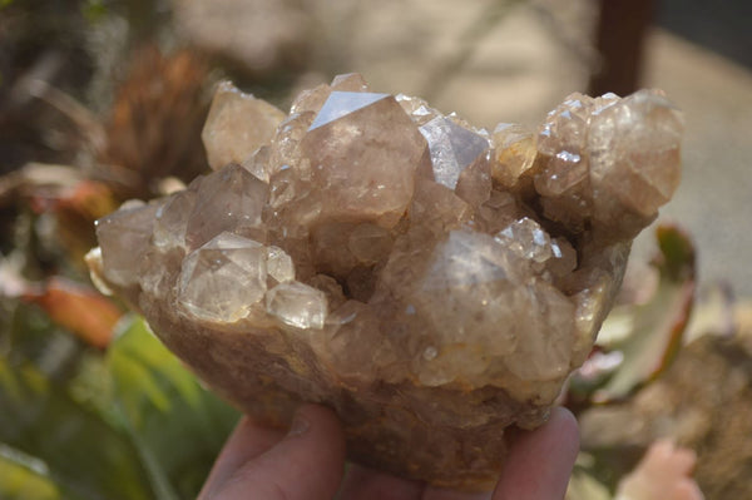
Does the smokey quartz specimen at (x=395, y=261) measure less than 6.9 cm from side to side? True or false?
False.
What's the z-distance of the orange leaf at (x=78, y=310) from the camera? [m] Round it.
The depth of the orange leaf at (x=78, y=310) is 0.46 m.
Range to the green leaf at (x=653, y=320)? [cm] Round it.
Seen from the camera, the green leaf at (x=653, y=320) lies at a depth of 44 cm.
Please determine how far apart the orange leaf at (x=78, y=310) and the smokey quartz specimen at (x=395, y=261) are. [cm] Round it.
The direct distance between the orange leaf at (x=78, y=310) and the smokey quartz specimen at (x=395, y=261) works out to 21 cm.
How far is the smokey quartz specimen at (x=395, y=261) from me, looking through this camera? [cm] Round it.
The range from the camera to the smokey quartz specimen at (x=395, y=261) is 29 cm.
